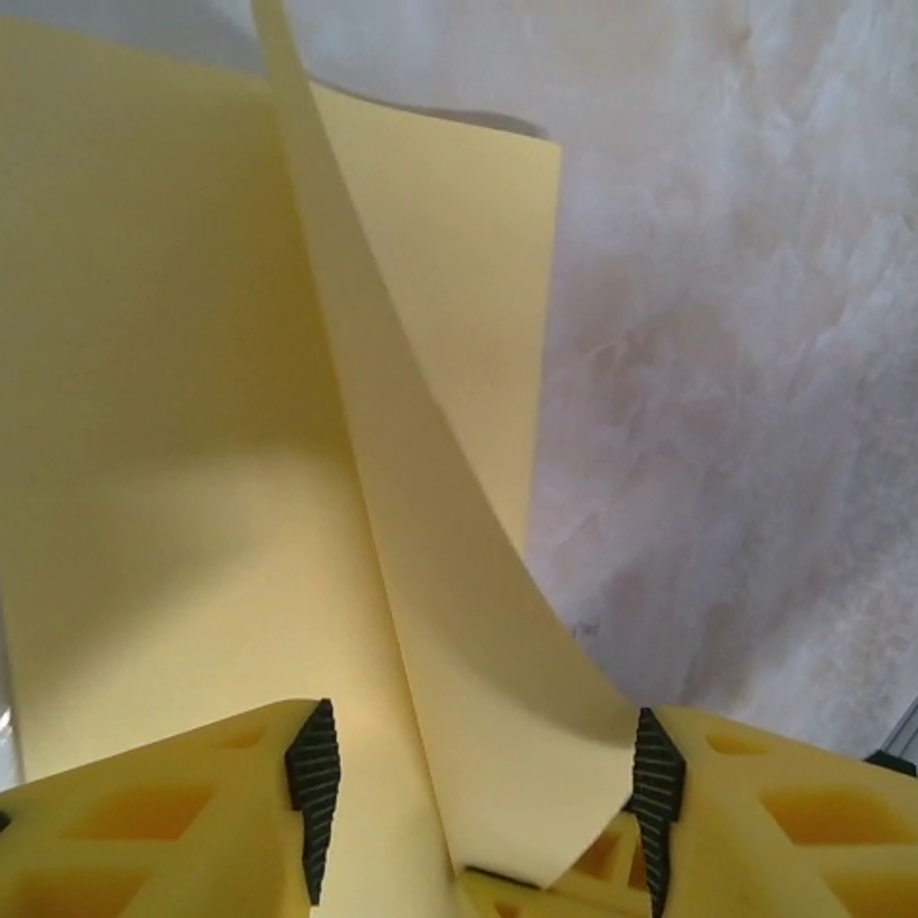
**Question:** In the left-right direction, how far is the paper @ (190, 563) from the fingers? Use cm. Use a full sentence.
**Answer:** The side offset from the fingertips to the paper @ (190, 563) works out to 4.3 cm to the left.

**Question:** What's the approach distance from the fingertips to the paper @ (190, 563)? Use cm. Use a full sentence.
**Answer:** Only counting the approach direction, the paper @ (190, 563) is forward of the fingertip plane by 2.3 cm.

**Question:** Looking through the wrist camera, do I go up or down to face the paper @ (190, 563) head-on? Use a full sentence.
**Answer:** From the wrist cam's viewpoint, getting the tool on the paper @ (190, 563) means going up.

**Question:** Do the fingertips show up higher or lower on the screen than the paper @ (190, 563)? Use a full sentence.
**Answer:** In the photo, the fingertips appear lower than the paper @ (190, 563).

